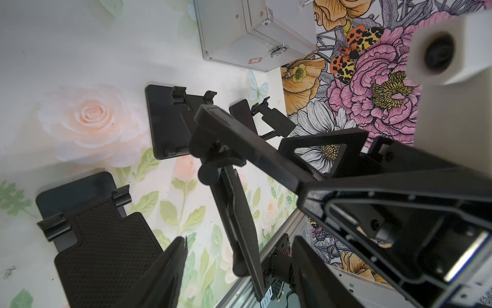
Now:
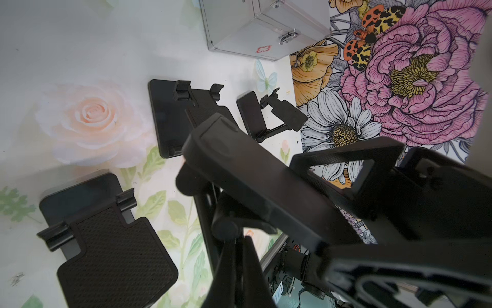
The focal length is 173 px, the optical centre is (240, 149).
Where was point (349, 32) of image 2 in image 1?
[335, 48]
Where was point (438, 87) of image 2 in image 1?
[414, 100]
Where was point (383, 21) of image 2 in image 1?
[364, 40]
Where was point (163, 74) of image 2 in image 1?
[159, 80]
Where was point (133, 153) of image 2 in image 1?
[128, 153]
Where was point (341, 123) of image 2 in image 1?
[329, 131]
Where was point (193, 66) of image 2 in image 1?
[188, 74]
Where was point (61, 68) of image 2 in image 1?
[64, 72]
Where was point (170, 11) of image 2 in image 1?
[168, 23]
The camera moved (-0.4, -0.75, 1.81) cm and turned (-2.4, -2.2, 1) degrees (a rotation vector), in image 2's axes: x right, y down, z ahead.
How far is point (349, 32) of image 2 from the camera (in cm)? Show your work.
In image 1: (335, 48)
Lens distortion: small, but non-square pixels can throw off triangulation
Depth by eye ≈ 53.2 cm
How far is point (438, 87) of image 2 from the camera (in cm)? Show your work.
In image 1: (414, 100)
Lens distortion: small
With the camera's turn undone = (414, 100) rotated by (2.4, 2.2, -1) degrees = (429, 87)
Disparity in x = 429 - 438 = -9 px, too small to triangulate
Depth by eye ≈ 44.7 cm
